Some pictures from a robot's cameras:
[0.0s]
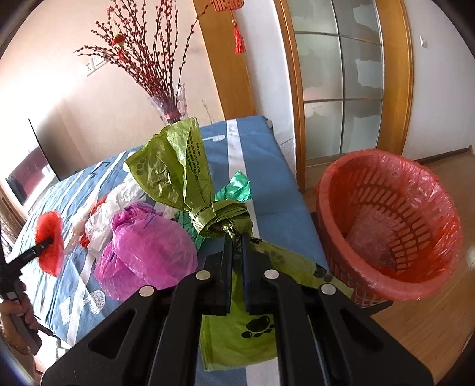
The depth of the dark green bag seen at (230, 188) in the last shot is 23 cm.
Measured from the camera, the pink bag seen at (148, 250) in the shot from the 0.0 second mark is 16 cm away.
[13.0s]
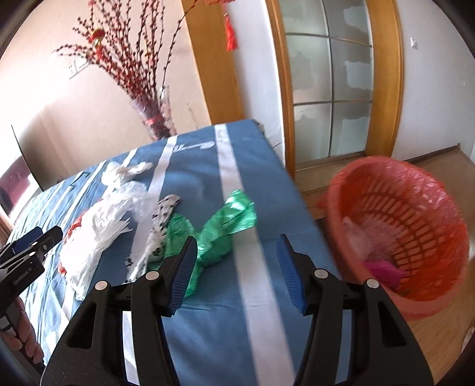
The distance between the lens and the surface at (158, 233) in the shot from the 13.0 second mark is 19 cm.
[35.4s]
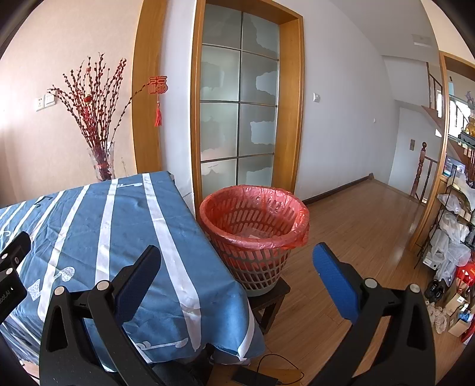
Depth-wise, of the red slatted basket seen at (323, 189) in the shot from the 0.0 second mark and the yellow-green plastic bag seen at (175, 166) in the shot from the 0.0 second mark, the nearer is the yellow-green plastic bag.
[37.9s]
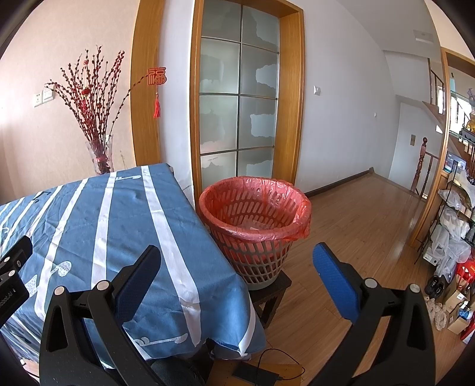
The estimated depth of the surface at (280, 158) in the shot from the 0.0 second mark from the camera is 31 cm.
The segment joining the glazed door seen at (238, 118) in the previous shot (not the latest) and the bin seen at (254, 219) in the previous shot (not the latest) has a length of 118 cm.
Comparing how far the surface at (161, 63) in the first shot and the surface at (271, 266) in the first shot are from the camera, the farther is the surface at (161, 63) in the first shot.
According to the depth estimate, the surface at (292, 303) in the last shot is 90 cm from the camera.
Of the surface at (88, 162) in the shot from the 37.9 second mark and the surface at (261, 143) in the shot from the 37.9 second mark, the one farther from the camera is the surface at (261, 143) in the shot from the 37.9 second mark.
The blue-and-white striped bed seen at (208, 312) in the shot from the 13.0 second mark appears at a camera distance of 14 cm.
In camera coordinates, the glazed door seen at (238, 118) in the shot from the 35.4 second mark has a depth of 153 cm.
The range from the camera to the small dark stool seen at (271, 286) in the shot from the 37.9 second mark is 52 cm.
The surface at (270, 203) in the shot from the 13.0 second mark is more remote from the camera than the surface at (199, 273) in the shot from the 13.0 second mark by 6 cm.
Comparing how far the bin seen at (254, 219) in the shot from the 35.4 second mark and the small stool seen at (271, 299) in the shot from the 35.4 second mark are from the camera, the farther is the bin.
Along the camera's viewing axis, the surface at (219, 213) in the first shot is 12 cm out.
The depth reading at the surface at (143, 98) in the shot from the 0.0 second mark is 77 cm.
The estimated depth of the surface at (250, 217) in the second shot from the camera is 16 cm.
